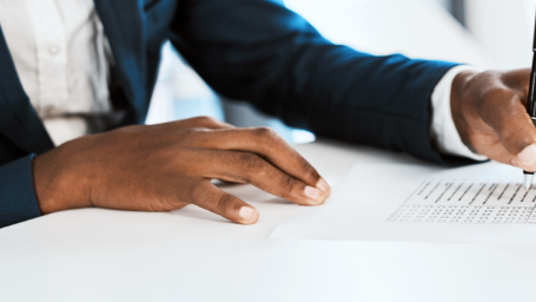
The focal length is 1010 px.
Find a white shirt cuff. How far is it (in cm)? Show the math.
Pixel: (445, 119)
Edges: (443, 76), (452, 155)
Span in pixels = sqrt((452 - 443)**2 + (155 - 76)**2) = 80 px
Physical span ~ 5.9 cm
Depth = focal length * physical span / span in pixels = 1010 * 5.9 / 80 = 74.5 cm
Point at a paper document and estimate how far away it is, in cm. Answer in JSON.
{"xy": [533, 209], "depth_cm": 61.8}
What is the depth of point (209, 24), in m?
0.955
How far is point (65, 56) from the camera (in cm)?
80.3
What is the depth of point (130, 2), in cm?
80.9
